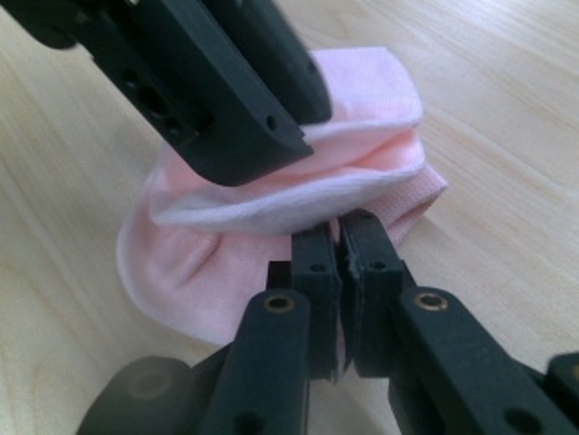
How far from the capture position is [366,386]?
100 millimetres

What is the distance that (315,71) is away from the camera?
0.085 meters

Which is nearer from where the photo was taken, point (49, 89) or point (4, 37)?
point (49, 89)

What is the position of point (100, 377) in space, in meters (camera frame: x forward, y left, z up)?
(0.105, 0.050, -0.043)

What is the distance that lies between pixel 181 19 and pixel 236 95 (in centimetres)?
1.4

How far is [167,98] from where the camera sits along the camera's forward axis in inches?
2.67

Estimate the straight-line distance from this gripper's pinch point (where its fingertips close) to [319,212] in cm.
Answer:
2.7

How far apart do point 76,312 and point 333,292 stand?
0.284ft

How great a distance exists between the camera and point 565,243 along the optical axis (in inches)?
4.73

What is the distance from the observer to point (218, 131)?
73 millimetres

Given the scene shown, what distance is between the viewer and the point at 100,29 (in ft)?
0.206

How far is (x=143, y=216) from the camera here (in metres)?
0.122

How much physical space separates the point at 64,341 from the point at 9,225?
0.166 feet

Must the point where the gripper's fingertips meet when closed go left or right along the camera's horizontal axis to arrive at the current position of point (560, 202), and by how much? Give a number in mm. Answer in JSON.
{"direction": "right", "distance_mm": 79}

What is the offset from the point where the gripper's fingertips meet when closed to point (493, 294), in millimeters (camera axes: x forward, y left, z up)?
(0, -48, -16)

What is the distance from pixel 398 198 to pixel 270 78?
0.149 ft

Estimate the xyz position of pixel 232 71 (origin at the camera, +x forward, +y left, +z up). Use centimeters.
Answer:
(6.8, 1.0, 2.5)

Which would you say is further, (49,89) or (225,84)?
(49,89)

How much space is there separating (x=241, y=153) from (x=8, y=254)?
0.329 ft

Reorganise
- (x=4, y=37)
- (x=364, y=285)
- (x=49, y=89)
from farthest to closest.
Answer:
(x=4, y=37) > (x=49, y=89) > (x=364, y=285)

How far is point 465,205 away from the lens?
130mm

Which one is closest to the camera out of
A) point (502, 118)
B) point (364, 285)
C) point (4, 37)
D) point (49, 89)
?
point (364, 285)

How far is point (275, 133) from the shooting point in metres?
0.074

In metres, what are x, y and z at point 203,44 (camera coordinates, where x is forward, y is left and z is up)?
(0.065, 0.014, 0.028)

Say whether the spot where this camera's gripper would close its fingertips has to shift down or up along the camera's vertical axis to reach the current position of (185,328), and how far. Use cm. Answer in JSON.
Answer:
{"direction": "down", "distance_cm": 2.2}

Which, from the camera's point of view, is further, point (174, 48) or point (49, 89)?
point (49, 89)
